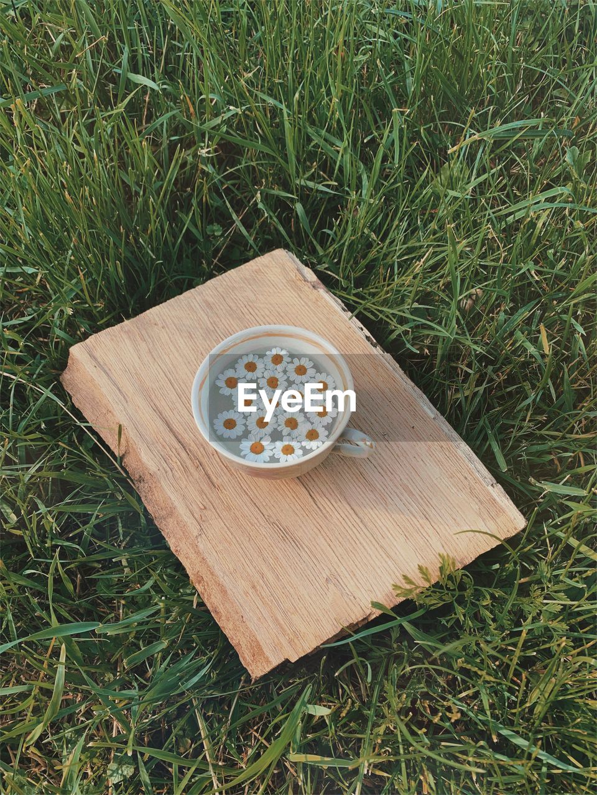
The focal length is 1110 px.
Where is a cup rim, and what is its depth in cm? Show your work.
Position in the image: (237, 341)
Edge pixels: (191, 406), (352, 379)
Size in pixels = sqrt((352 - 191)^2 + (406 - 379)^2) = 163 px
Real size ≈ 9.8 cm
Distance from the camera = focal length * real size / size in pixels = 1110 * 9.8 / 163 = 66.7 cm
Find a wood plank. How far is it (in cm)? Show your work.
Position in the image: (285, 523)
Edge pixels: (107, 329), (435, 574)
Size in pixels = sqrt((435 - 107)^2 + (574 - 329)^2) = 409 px
Real size ≈ 25.7 cm
Distance from the camera = focal length * real size / size in pixels = 1110 * 25.7 / 409 = 69.7 cm
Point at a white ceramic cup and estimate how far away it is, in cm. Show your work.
Position in the image: (296, 348)
Edge pixels: (212, 351), (368, 456)
Size in pixels = sqrt((368 - 212)^2 + (456 - 351)^2) = 188 px
Real size ≈ 11.4 cm
Distance from the camera = focal length * real size / size in pixels = 1110 * 11.4 / 188 = 67.3 cm
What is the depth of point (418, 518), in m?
0.688
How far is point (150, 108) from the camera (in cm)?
88.2
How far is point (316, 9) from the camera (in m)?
0.866
